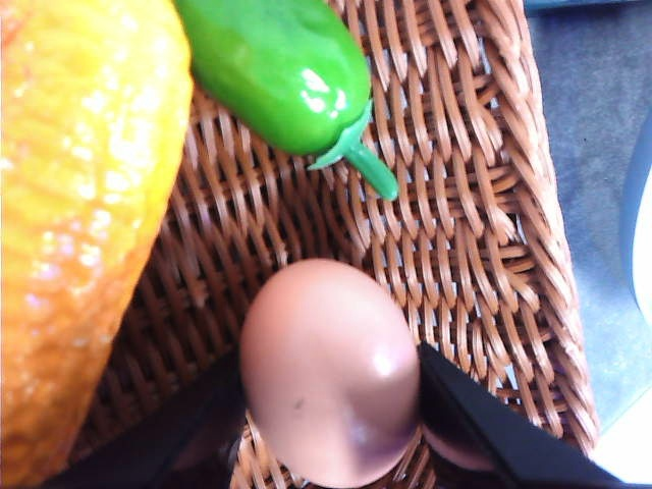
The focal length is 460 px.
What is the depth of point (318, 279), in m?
0.098
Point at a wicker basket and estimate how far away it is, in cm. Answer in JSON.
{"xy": [468, 225], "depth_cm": 12.2}
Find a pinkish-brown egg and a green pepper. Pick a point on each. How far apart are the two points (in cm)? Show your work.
Pinkish-brown egg: at (332, 372), depth ≈ 8.8 cm
Green pepper: at (279, 65), depth ≈ 9.4 cm
Offset across the image ≈ 6.1 cm
Depth offset = 9.4 - 8.8 = 0.6 cm
Straight-line distance = √(offset across the image² + depth offset²) = √(6.1² + 0.6²) = 6.1 cm
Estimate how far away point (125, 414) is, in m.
0.119
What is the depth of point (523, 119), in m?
0.109
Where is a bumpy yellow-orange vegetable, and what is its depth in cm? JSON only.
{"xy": [83, 204], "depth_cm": 7.4}
